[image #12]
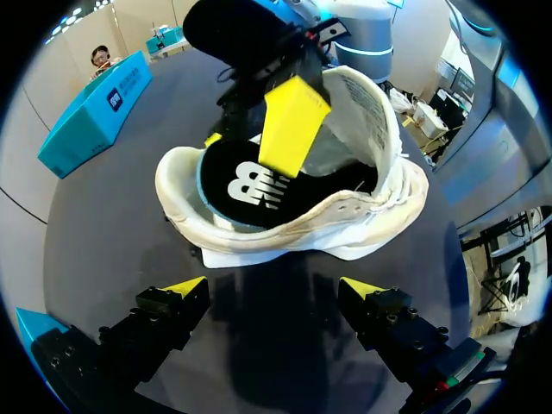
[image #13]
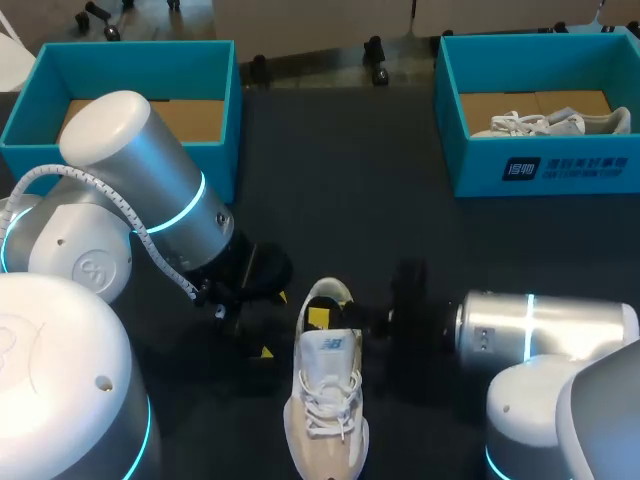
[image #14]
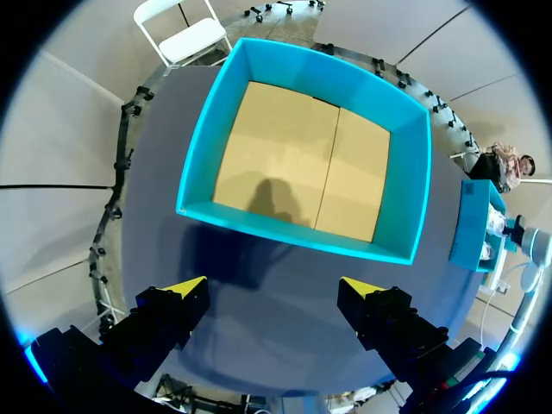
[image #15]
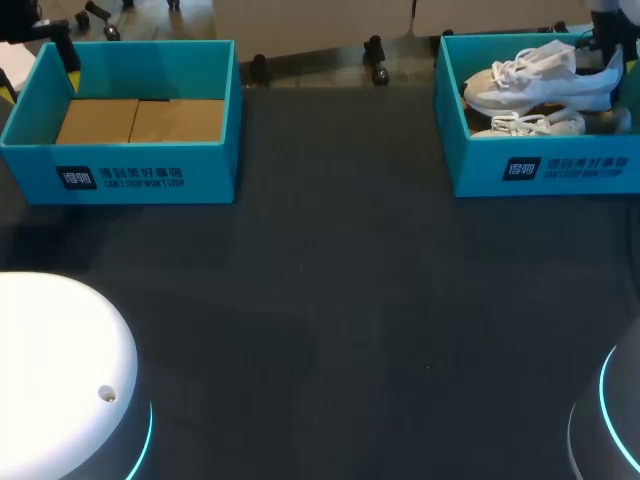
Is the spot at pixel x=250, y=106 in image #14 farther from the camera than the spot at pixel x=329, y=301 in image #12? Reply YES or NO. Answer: YES
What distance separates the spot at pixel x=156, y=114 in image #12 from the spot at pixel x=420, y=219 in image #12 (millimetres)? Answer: Approx. 542 mm
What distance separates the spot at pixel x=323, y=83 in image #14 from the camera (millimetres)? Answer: Approx. 279 mm
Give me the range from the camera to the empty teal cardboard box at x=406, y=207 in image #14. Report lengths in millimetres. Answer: Approx. 277 mm
